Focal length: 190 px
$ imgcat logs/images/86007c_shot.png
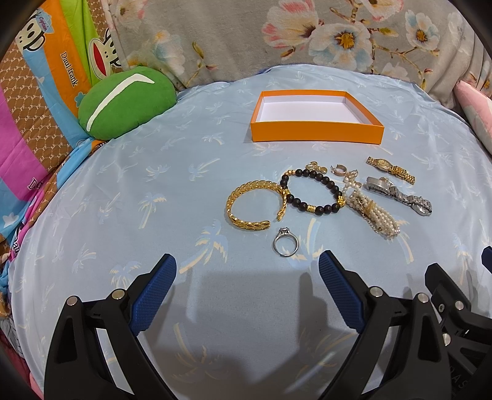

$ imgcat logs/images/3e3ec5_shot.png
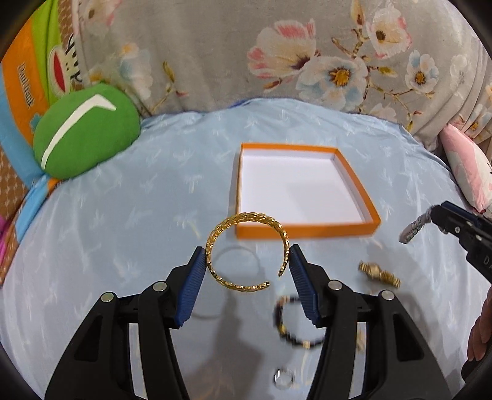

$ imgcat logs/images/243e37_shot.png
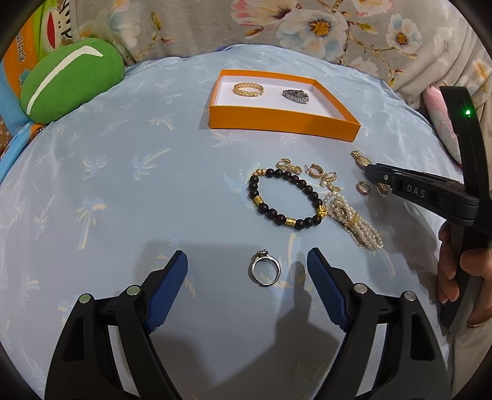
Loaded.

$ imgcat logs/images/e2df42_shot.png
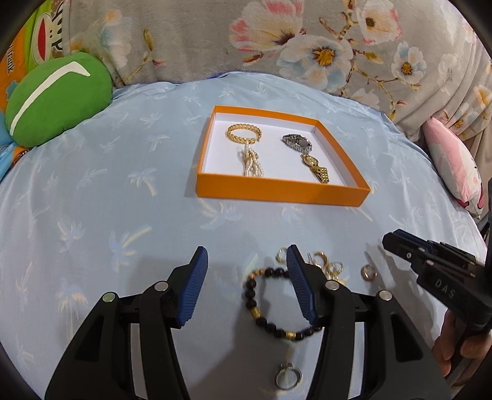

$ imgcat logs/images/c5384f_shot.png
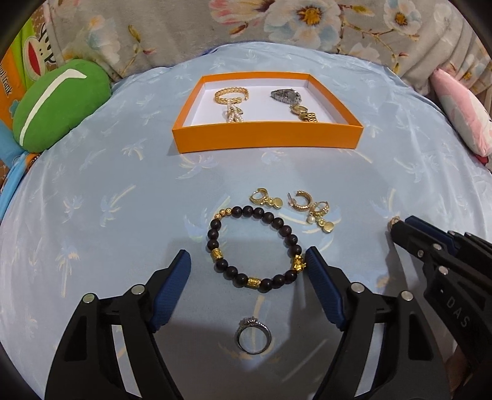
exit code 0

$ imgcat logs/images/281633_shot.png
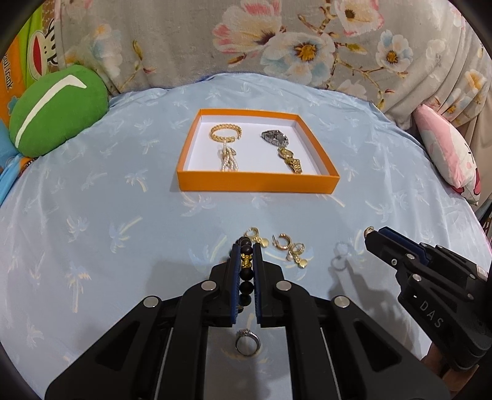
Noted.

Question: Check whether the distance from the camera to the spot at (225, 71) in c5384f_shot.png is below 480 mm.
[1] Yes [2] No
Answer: 1

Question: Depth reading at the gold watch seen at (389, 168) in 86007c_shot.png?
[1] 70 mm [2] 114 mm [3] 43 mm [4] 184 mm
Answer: 4

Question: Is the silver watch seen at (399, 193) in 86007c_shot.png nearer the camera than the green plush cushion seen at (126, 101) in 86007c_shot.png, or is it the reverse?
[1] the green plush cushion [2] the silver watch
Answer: 2

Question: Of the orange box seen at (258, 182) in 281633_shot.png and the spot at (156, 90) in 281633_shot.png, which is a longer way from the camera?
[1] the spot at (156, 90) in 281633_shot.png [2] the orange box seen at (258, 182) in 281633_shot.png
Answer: 1

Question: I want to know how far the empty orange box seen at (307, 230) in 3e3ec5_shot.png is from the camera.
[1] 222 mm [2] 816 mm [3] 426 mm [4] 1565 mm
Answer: 1

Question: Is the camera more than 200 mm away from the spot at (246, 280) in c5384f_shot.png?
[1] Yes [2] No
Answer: 2

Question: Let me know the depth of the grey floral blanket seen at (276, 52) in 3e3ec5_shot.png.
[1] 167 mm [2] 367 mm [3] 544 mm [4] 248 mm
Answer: 2

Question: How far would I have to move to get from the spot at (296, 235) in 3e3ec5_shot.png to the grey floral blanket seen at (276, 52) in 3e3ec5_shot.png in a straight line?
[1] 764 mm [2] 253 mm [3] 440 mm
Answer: 3

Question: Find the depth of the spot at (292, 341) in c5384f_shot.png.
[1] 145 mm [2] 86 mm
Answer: 2

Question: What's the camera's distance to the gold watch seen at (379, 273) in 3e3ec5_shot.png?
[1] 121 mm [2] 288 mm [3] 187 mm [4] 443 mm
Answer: 3

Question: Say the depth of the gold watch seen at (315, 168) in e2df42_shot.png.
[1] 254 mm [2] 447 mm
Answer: 1

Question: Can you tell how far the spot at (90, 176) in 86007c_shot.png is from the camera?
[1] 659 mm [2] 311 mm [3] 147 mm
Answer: 2

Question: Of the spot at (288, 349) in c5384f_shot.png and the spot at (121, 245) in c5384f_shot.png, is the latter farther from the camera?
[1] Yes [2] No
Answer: 1

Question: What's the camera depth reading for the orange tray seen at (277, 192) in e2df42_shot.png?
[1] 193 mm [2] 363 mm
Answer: 1

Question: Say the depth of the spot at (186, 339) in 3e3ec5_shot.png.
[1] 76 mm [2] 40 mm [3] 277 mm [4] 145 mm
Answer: 4

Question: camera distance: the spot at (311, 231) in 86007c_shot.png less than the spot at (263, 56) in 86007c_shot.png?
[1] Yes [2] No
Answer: 1

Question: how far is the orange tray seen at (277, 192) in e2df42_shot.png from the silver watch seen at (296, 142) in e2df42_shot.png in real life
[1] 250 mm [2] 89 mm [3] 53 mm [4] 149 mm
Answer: 4

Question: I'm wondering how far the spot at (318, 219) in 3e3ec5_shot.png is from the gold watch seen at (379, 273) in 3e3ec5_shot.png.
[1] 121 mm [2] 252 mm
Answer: 1

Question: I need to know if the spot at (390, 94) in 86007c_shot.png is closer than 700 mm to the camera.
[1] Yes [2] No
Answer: 1

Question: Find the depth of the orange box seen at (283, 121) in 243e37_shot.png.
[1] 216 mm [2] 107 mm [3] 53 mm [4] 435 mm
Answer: 1

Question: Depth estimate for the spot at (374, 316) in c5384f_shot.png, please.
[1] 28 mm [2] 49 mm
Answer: 2

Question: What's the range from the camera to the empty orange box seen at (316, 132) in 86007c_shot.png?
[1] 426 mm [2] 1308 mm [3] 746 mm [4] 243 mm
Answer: 4

